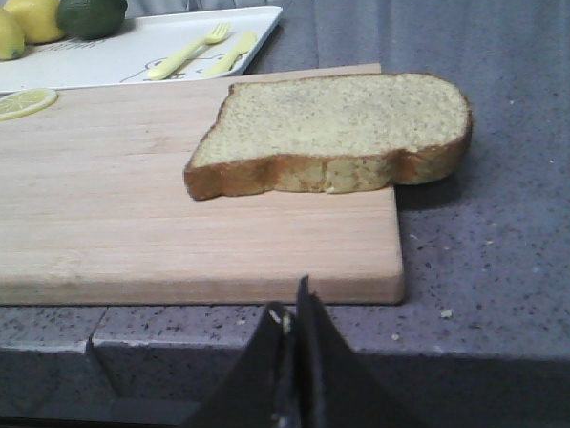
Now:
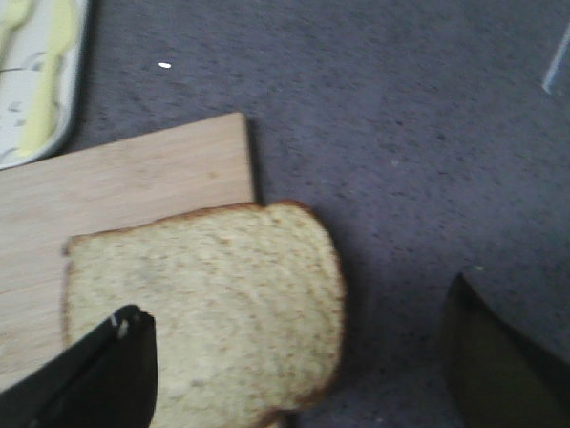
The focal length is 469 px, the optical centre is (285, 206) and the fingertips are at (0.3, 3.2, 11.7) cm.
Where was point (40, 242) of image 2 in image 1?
[203, 105]
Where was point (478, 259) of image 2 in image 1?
out of view
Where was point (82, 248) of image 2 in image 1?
[243, 87]
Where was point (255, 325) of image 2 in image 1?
[385, 116]
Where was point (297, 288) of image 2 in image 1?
[425, 105]
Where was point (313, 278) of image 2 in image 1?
[440, 102]
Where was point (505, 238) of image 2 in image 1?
out of view
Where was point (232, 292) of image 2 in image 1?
[366, 104]
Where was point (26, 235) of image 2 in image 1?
[193, 101]
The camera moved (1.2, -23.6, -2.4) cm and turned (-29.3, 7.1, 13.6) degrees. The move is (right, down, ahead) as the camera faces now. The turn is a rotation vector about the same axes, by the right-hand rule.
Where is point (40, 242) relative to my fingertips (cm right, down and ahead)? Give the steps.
Same point in image 1: (203, 105)
Lens distortion: small
With the camera's turn undone = (203, 105) rotated by (29.3, -7.1, -13.6) degrees = (43, -174)
Parallax in y = -174 - 242 = -416 px
Pixels from centre = -174 - 206 = -380 px
Depth = (focal length × move down - pixels from centre × move ahead) / parallax = (469 × (-23.6) - (-380) × (-2.4)) / (-416) = (-11068.4 - 912) / (-416) = -11980.4 / (-416) = 28.8 cm
Right of the camera ≈ -14.9 cm
Down from the camera ≈ 2.1 cm
Offset = (right, down, depth) - fingertips = (-14.9, 2.1, 28.8) - (0.3, 3.2, 11.7) = (-15.2, -1.1, 17.1) cm
Between the fingers? no
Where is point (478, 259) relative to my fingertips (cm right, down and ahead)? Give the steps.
Same point in image 1: out of view, so can't triangulate
Estimated depth ≈ 25.3 cm
Right of the camera = (x - centre x) × depth / focal length = (478 - 285) × 25.3 / 469 = 10.4 cm
Down from the camera = (y - centre y) × depth / focal length = (259 - 206) × 25.3 / 469 = 2.9 cm
Offset = (right, down, depth) - fingertips = (10.4, 2.9, 25.3) - (0.3, 3.2, 11.7) = (10.1, -0.3, 13.6) cm
Between the fingers? no
